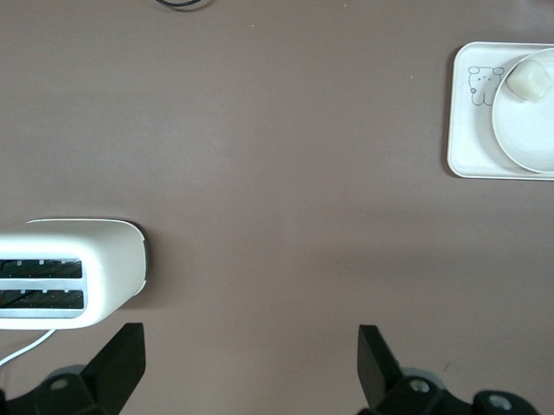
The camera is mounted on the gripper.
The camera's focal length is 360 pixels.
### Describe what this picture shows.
A plain tabletop seen from above holds a white two-slot toaster on the left and a white tray with a white dish and a small pale item at the upper right, with black gripper parts along the bottom edge.

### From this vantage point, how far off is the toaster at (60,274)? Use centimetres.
The camera is 49.9 cm from the toaster at (60,274).

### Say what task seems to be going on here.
The robot may be about to handle items on a table, but no specific task is clear from this view.

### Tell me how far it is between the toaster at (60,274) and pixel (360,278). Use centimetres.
Just about 46.8 cm.

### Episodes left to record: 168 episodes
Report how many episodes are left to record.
There are 168 episodes left to record.

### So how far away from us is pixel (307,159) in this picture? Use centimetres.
61.5 cm from the camera.

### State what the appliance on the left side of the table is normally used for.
Toasting bread

